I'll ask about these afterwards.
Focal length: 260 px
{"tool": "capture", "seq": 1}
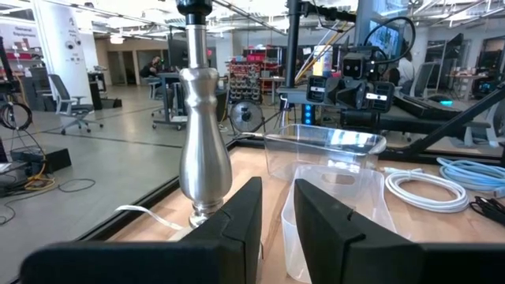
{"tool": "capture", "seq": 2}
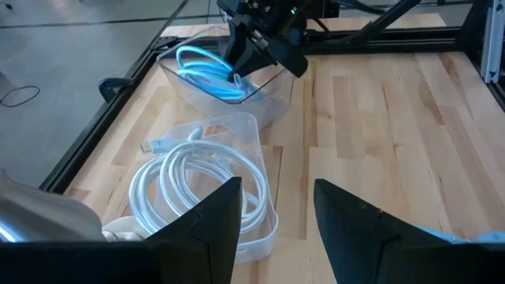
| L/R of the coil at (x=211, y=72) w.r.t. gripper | left |
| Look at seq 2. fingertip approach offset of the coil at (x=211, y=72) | 0.318 metres |
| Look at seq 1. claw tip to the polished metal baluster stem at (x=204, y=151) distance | 0.169 metres |
